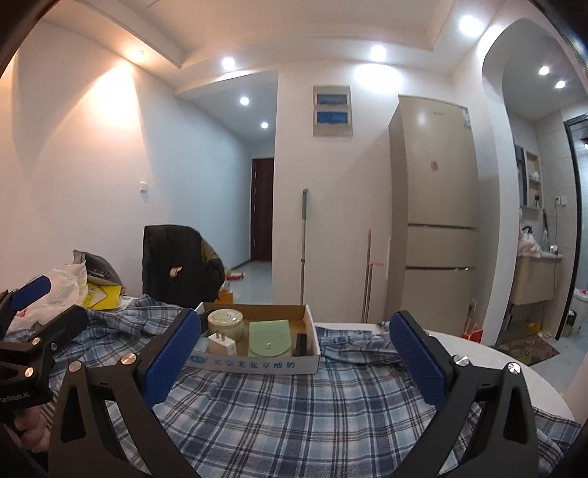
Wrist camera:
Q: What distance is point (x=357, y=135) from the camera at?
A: 1.62 m
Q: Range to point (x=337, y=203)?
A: 1.71 m
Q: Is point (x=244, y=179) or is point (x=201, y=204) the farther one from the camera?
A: point (x=244, y=179)
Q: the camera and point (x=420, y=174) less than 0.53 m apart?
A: no
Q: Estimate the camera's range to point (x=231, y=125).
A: 3.25 m
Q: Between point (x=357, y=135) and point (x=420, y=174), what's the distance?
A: 0.72 m
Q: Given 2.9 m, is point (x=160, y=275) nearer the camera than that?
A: yes
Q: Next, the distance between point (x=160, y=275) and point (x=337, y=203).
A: 1.44 m
